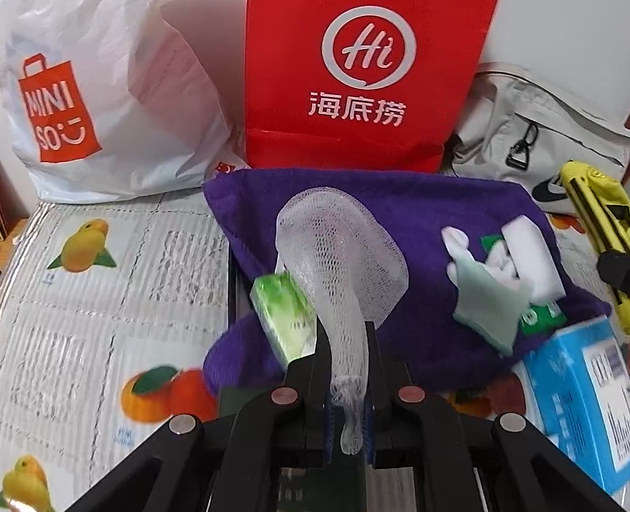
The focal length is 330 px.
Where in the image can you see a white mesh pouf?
[342, 261]

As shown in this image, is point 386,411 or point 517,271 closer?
point 386,411

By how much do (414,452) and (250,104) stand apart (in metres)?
0.32

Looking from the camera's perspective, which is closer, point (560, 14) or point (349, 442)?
point (349, 442)

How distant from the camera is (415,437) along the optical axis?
65mm

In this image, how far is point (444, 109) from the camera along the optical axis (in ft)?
0.98

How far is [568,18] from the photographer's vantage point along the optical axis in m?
0.28

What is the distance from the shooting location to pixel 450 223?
1.115 feet

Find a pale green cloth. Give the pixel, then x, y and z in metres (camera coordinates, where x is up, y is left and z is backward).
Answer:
(489,310), at (-0.042, -0.130, -0.220)

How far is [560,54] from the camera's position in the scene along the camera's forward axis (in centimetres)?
32.9

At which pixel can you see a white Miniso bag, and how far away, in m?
[99, 53], 0.163 m

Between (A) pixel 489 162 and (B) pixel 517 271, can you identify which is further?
(A) pixel 489 162

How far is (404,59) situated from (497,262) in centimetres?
21.3

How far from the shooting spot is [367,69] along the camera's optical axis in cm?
26.6

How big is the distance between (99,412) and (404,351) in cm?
24.3

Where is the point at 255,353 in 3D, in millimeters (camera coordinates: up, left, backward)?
(-63, 39, -205)

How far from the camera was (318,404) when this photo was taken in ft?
0.24

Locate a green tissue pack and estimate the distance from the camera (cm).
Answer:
[283,315], 21.6 cm

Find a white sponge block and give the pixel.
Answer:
[531, 255]

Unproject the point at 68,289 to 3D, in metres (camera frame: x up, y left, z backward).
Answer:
(-0.032, 0.230, -0.239)

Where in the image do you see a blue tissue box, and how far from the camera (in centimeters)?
[590, 411], 16.1 centimeters

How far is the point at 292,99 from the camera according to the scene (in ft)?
0.97

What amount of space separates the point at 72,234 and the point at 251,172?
8.08 inches
